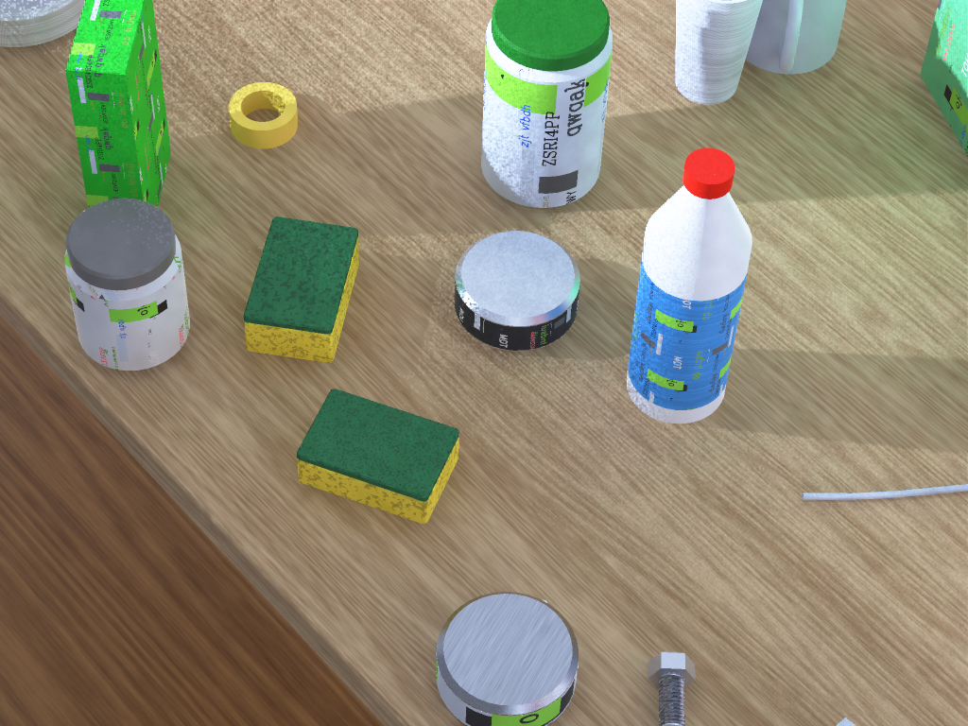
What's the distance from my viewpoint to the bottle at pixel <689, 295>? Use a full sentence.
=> From the viewpoint of this photo, the bottle at pixel <689, 295> is 137 centimeters away.
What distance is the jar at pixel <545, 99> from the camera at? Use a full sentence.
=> The jar at pixel <545, 99> appears at a camera distance of 150 centimeters.
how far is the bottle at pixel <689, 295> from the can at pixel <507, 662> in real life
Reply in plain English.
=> Straight-line distance, the can at pixel <507, 662> to the bottle at pixel <689, 295>: 25 centimeters.
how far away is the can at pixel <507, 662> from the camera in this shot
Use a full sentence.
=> The can at pixel <507, 662> appears at a camera distance of 132 centimeters.
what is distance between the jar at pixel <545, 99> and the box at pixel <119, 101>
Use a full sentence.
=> Measured point to point, the jar at pixel <545, 99> and the box at pixel <119, 101> are 28 centimeters apart.
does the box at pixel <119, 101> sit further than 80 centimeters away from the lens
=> Yes
